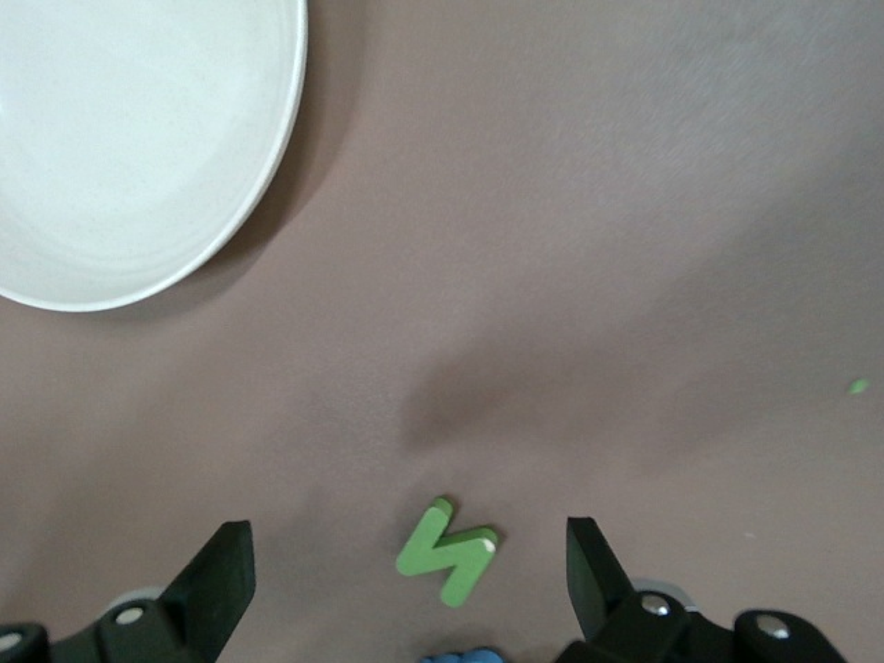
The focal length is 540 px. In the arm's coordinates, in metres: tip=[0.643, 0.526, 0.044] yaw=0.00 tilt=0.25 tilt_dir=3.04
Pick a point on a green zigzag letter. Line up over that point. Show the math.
Green zigzag letter: at (449, 550)
Spot straight below the gripper: (444, 478)
Error right in the picture ≈ 0.003 m
Error up in the picture ≈ -0.025 m
Picture right, in the arm's axes = (cos(yaw), sin(yaw)) = (cos(0.00), sin(0.00)) = (1.000, 0.000)
Picture up, in the arm's axes = (-sin(yaw), cos(yaw)) = (0.000, 1.000)
Move = error right * picture right + error up * picture up = 0.003 * (1.000, 0.000) + (-0.025) * (0.000, 1.000) = (0.003, -0.025) m
New position = tip + move = (0.643, 0.526) + (0.003, -0.025) = (0.646, 0.501) m
Length of the move = sqrt(0.003^2 + (-0.025)^2) = 0.025 m
Lined up already (within 0.02 m)? 0.025 >= 0.02, so no
